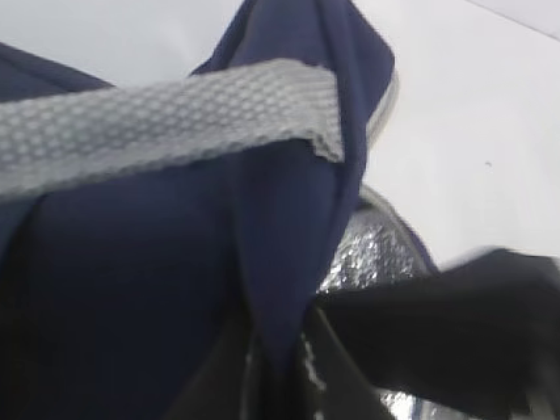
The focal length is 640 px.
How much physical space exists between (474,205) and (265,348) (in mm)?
534

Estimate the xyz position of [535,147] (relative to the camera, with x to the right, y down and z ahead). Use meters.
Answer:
(0.271, -0.067, 0.694)

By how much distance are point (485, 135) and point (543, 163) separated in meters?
0.097

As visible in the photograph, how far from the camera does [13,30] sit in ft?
1.177

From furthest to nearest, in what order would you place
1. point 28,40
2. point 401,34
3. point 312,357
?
point 401,34, point 28,40, point 312,357

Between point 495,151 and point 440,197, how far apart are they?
4.38 inches

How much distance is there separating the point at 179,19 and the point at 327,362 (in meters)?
0.379

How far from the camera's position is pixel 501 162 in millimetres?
646

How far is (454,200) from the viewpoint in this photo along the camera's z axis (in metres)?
0.585

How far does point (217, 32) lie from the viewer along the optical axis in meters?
0.452

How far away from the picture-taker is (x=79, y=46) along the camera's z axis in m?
0.382

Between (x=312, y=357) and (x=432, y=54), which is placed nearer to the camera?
(x=312, y=357)

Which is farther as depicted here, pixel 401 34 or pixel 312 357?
pixel 401 34

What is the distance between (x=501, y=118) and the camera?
0.665m

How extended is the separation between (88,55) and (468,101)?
1.284 feet

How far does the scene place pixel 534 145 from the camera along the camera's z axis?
69.3 centimetres

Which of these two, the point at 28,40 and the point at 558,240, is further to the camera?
the point at 558,240

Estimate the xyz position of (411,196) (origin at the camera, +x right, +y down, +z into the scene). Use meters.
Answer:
(0.111, -0.012, 0.549)

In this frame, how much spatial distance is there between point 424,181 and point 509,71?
0.217 metres

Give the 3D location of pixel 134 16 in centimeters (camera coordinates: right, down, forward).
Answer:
(-9.4, -12.5, 41.2)

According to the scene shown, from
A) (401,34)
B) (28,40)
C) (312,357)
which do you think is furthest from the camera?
(401,34)

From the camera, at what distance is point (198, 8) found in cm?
44.7

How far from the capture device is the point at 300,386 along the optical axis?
0.091 m
